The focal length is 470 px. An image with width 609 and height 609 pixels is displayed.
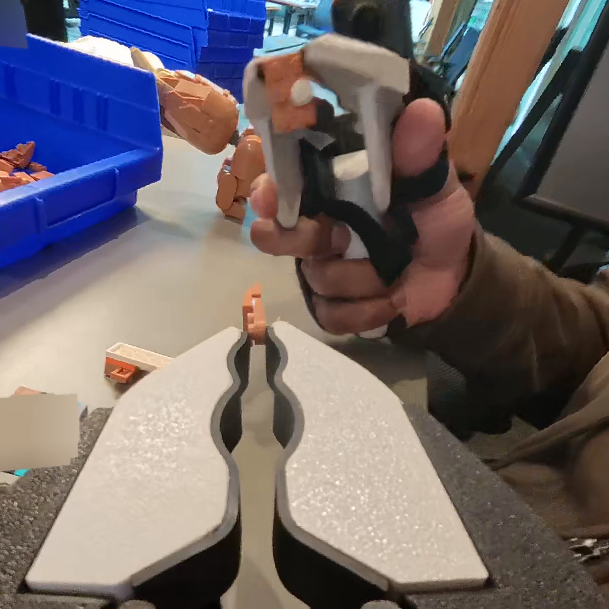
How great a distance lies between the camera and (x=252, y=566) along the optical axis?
0.554 ft

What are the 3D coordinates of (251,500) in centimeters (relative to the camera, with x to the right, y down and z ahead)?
(-2.5, 8.7, 19.4)

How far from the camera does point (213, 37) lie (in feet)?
2.972

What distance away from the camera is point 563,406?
0.331 m

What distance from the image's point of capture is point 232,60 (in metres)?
0.986

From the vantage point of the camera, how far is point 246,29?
3.232ft

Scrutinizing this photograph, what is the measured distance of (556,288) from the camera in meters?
0.325

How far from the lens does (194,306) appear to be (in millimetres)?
309

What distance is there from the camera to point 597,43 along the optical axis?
79.4cm

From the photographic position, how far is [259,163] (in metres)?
0.410
